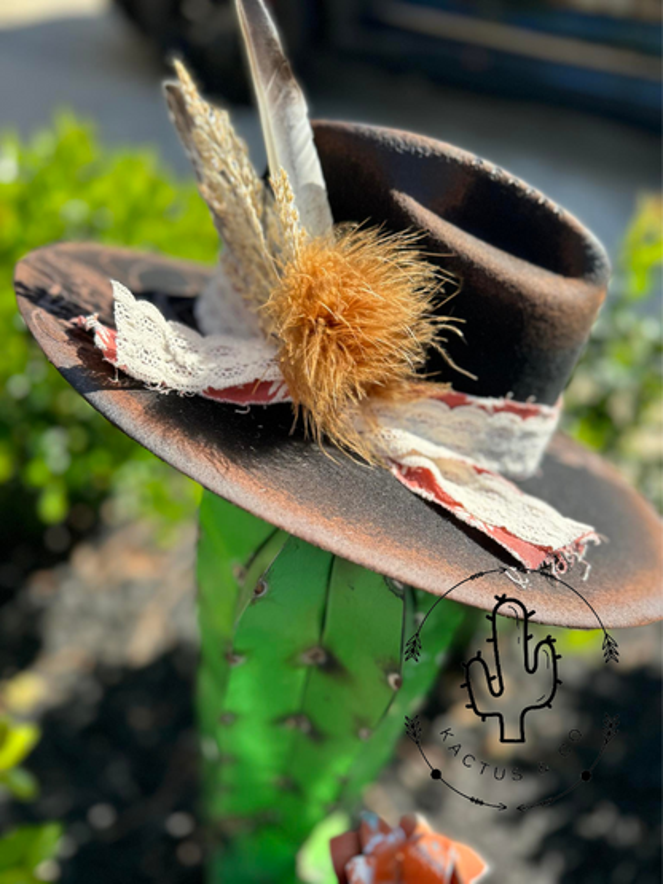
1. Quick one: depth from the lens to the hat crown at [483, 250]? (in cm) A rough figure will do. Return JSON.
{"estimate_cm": 56}
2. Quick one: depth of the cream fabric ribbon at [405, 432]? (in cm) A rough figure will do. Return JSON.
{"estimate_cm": 57}
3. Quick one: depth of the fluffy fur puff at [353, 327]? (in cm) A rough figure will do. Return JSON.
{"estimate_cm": 53}
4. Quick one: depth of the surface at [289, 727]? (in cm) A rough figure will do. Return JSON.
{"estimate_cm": 67}
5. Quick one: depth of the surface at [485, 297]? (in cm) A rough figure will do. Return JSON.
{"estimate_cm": 56}
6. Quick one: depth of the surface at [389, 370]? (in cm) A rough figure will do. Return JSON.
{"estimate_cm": 55}
